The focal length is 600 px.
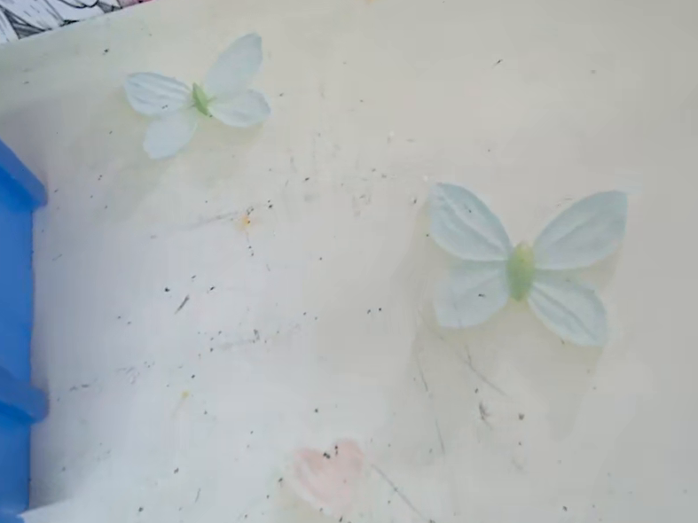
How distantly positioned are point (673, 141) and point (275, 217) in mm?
233

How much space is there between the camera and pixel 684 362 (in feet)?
0.939

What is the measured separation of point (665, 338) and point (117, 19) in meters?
0.434

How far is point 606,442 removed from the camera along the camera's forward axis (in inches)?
10.89

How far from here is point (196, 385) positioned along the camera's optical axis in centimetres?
31.8

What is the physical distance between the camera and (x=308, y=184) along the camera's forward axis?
1.196ft

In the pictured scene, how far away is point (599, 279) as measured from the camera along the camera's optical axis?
1.018ft

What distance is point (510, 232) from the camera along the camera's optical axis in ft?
1.079

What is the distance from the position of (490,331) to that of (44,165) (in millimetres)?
313

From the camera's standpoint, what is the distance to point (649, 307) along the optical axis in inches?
11.82

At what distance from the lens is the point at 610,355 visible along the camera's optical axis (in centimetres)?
29.3

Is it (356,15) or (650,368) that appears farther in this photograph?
(356,15)

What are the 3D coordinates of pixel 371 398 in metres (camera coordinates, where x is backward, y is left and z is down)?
(-0.301, -0.011, 0.064)

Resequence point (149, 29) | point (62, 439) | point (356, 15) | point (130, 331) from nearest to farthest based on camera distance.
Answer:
1. point (62, 439)
2. point (130, 331)
3. point (356, 15)
4. point (149, 29)

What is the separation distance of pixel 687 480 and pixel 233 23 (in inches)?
15.32

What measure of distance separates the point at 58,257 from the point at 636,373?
33.2cm

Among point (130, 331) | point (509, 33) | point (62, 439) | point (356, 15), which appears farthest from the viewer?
point (356, 15)

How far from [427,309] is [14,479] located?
22.2cm

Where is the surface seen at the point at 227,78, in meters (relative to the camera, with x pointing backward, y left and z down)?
(-0.415, 0.086, -0.121)

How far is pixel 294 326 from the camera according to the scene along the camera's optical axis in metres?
0.325

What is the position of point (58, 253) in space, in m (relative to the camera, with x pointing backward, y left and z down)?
(-0.371, 0.181, -0.005)

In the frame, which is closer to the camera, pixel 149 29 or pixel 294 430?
pixel 294 430

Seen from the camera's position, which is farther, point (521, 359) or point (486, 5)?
point (486, 5)
